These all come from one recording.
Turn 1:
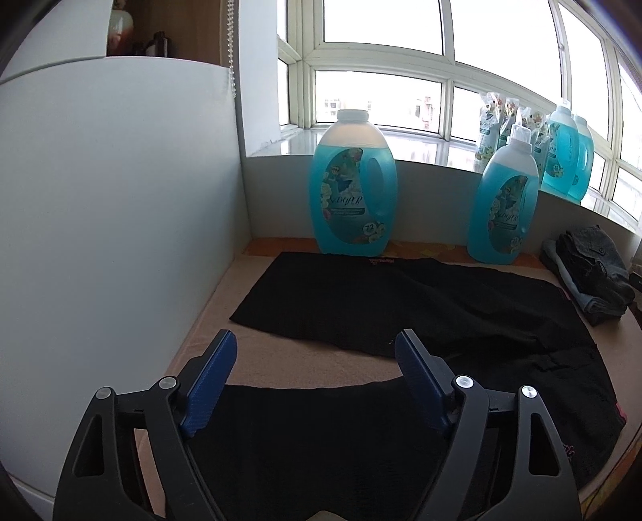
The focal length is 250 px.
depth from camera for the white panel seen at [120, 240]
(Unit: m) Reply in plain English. It's about 0.190 meters away.
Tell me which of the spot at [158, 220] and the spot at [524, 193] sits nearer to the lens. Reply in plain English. The spot at [158, 220] is nearer.
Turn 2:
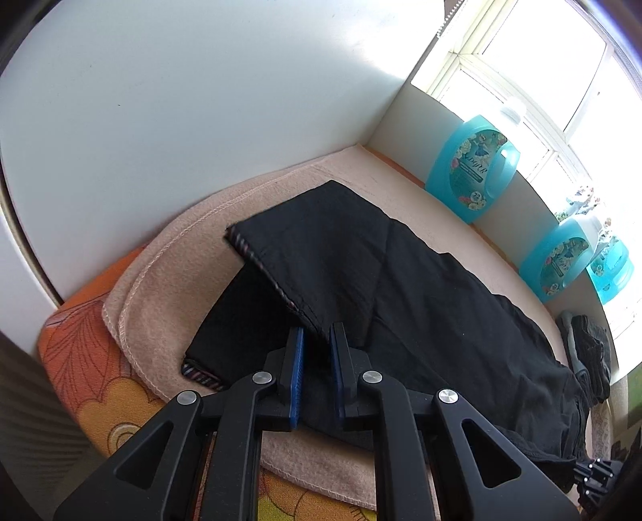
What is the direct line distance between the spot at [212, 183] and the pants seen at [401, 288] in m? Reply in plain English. The distance is about 0.159 meters.
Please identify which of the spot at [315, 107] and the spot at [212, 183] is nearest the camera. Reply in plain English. I'd say the spot at [212, 183].
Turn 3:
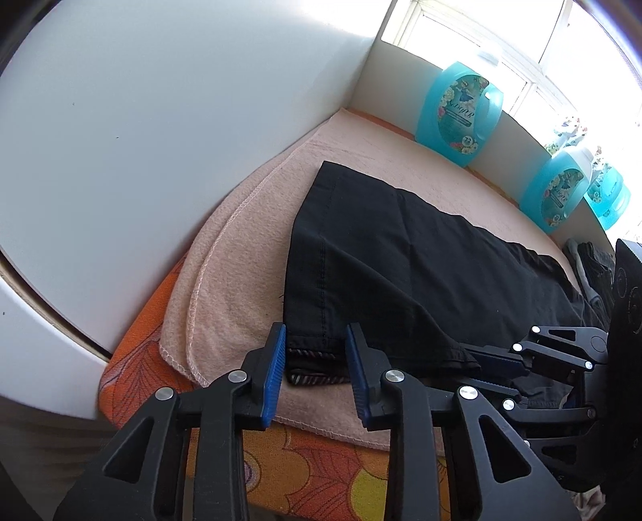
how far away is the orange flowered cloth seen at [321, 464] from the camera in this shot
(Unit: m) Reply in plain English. Depth: 0.087 meters.
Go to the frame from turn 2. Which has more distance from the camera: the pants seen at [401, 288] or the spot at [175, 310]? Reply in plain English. The pants seen at [401, 288], by depth.
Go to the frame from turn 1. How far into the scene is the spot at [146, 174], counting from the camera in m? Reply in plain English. It's roughly 0.214 meters from the lens.
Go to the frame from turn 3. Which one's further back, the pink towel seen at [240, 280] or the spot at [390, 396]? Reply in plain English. Probably the pink towel seen at [240, 280].
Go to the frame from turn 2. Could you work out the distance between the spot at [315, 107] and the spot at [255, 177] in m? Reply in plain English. That's roughly 0.097 meters.
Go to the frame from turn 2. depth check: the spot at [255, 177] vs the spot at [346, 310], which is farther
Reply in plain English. the spot at [255, 177]
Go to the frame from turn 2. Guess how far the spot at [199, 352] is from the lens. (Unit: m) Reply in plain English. Approximately 0.099 meters.
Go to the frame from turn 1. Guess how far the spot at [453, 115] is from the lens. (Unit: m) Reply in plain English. Maybe 0.908 meters.
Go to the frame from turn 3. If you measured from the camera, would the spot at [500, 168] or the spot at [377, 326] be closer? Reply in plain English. Looks like the spot at [377, 326].
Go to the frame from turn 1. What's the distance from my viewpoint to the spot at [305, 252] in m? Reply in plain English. The depth is 0.496 meters.
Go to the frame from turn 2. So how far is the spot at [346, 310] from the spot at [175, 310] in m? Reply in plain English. Somewhere around 0.094 meters.
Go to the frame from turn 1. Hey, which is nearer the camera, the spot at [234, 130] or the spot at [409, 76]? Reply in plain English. The spot at [234, 130] is nearer.
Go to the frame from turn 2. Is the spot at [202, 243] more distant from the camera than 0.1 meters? Yes
